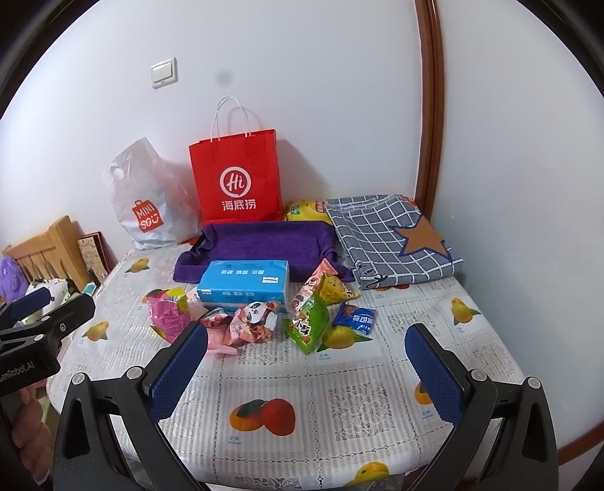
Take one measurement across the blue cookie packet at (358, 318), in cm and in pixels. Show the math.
Physical span ~ 6.2 cm
Endpoints: (337, 312), (373, 323)
Span in the image = sqrt((373 - 337)**2 + (323 - 312)**2) = 38 px
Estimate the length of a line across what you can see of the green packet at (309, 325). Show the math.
Physical span ~ 6.8 cm
Endpoints: (293, 339), (327, 310)
Span in the image = sqrt((327 - 293)**2 + (339 - 310)**2) = 45 px
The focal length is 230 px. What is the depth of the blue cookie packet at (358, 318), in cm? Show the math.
Distance = focal length * physical span / span in the image = 230 * 6.2 / 38 = 37.5 cm
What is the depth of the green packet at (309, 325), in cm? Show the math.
Distance = focal length * physical span / span in the image = 230 * 6.8 / 45 = 34.8 cm
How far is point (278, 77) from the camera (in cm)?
50.0
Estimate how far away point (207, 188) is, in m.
0.565
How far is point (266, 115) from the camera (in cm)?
56.3
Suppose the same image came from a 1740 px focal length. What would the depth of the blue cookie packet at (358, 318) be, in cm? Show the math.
Distance = focal length * physical span / span in the image = 1740 * 6.2 / 38 = 283.9 cm
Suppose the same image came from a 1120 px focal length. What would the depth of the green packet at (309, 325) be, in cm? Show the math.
Distance = focal length * physical span / span in the image = 1120 * 6.8 / 45 = 169.2 cm
